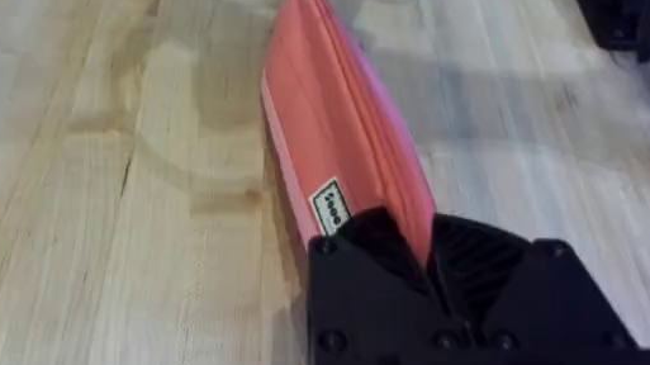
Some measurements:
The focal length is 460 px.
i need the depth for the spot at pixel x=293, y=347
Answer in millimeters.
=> 262mm
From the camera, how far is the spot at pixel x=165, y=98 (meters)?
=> 0.337m
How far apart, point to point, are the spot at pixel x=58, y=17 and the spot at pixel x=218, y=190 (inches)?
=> 8.2in
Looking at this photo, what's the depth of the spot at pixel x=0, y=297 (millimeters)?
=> 254mm
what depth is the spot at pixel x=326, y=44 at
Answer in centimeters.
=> 22.9cm
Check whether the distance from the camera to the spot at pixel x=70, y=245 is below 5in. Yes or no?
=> No
